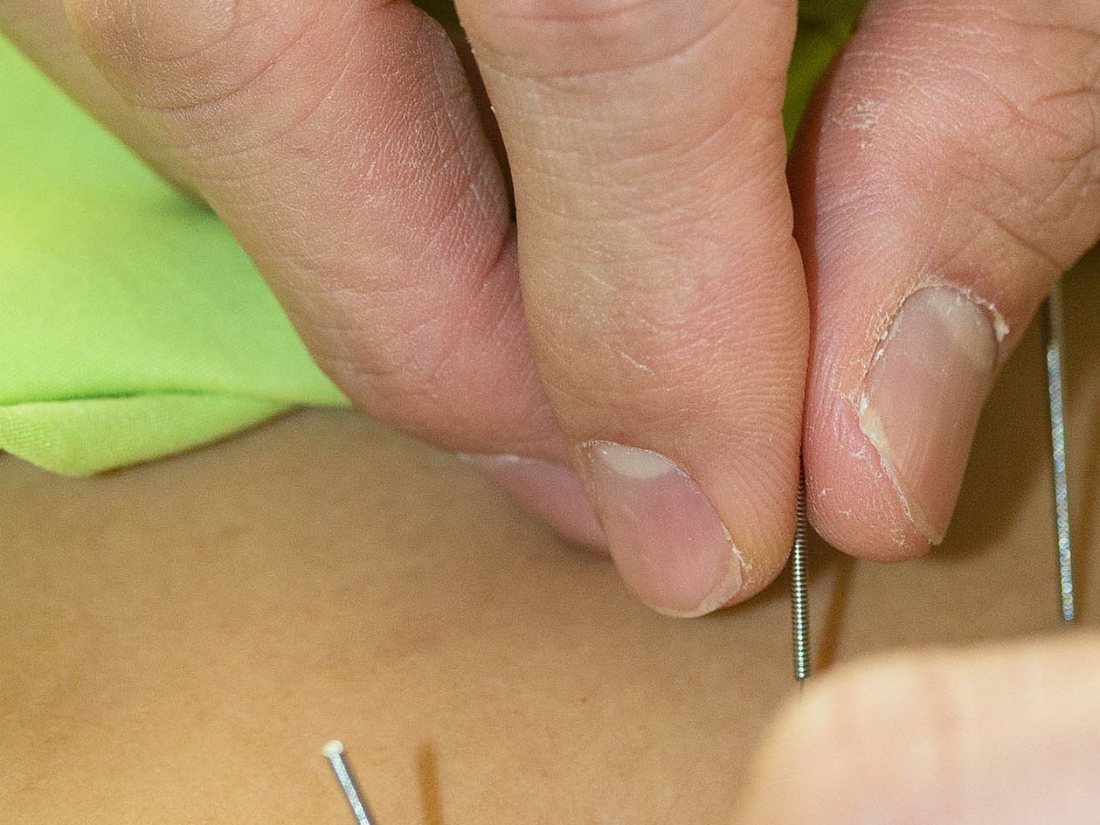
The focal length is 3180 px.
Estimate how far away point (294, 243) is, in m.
0.183
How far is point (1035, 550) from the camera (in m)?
0.206
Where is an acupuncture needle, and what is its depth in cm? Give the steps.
Position in the image: (1059, 444)
Opposite edges: (1054, 285), (1066, 620)
Span in pixels = sqrt((1066 - 1054)**2 + (620 - 285)**2) = 335 px
Actual span ~ 2.2 cm
Depth = focal length * actual span / span in pixels = 3180 * 2.2 / 335 = 20.9 cm
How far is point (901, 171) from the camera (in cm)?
18.3
